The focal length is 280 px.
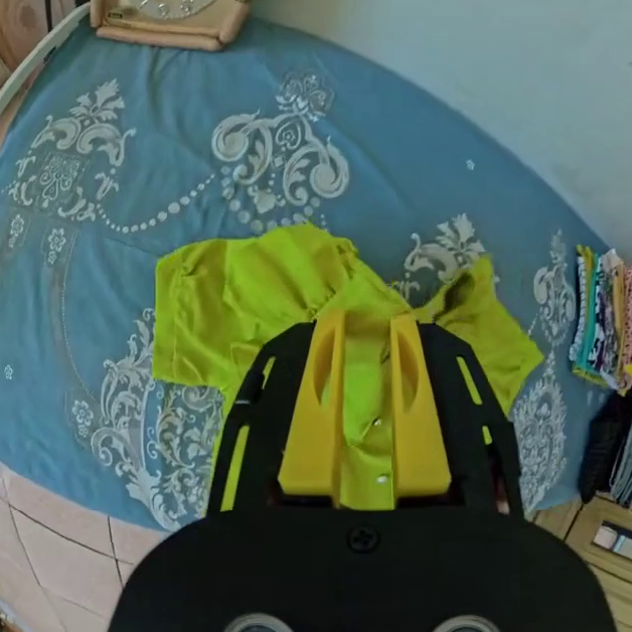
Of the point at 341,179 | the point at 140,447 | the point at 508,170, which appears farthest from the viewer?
the point at 508,170

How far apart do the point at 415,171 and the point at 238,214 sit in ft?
1.140

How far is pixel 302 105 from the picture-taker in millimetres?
450

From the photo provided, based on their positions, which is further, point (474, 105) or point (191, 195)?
point (474, 105)

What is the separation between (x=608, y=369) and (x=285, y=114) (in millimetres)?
966

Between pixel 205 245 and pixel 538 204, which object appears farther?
pixel 538 204

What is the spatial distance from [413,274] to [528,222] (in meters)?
0.416

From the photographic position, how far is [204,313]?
386 mm

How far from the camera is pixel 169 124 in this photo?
1.308 feet

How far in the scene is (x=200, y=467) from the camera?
40.0cm

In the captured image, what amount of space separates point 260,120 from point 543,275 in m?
0.762

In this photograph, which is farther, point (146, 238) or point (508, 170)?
point (508, 170)

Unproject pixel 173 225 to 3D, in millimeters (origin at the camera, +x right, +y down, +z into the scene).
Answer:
(-224, -138, 406)

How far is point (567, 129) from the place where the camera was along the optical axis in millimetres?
412

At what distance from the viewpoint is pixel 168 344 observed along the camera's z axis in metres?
0.387

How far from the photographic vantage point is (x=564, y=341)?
24.17 inches

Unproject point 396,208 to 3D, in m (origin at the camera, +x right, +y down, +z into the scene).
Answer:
(0.142, -0.200, 0.489)

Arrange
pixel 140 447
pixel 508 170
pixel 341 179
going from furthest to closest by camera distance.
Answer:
pixel 508 170 > pixel 341 179 > pixel 140 447

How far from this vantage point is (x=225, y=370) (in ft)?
1.279

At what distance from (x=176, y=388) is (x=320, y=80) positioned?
0.614m

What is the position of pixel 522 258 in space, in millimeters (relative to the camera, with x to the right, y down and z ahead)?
(505, -151, 570)

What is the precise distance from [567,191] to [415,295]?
2.288ft

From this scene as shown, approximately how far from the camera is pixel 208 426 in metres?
0.408
